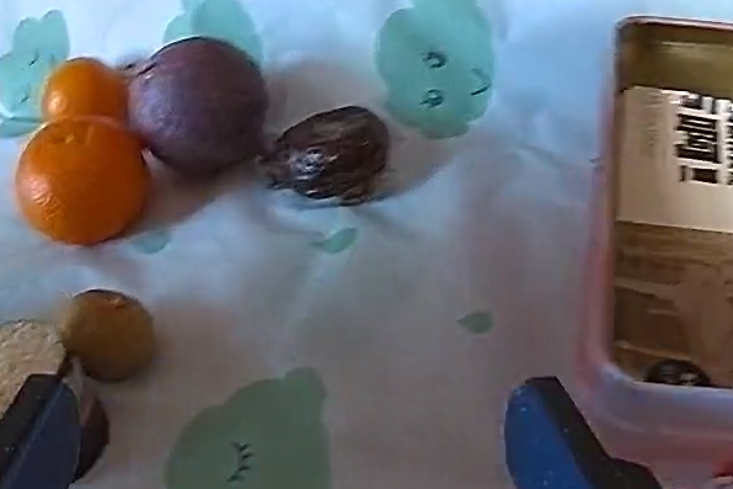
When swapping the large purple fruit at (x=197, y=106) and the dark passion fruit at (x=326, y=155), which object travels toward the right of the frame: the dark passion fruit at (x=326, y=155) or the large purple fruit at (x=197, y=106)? The large purple fruit.
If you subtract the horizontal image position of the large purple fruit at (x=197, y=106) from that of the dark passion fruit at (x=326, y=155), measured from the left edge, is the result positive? Yes.
